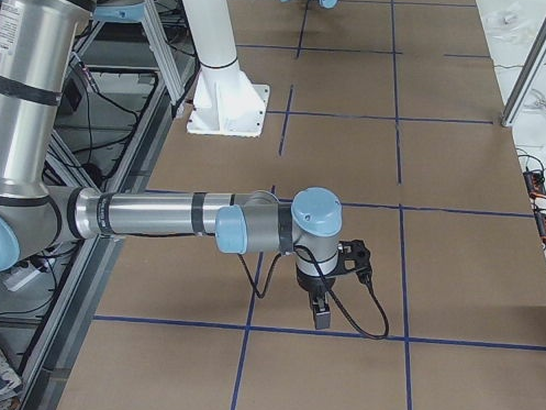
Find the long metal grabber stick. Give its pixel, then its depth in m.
(543, 103), 1.670 m
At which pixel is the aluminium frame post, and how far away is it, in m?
(527, 80), 1.266 m
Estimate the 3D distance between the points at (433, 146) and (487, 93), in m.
0.372
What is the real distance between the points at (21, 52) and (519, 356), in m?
1.125
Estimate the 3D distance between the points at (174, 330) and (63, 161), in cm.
118.0
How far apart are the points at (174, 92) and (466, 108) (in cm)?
105.2
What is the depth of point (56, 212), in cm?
68.2
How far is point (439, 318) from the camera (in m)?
1.038
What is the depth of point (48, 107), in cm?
57.8
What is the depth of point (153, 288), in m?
1.085
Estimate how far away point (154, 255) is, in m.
1.144
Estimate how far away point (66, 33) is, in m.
0.562
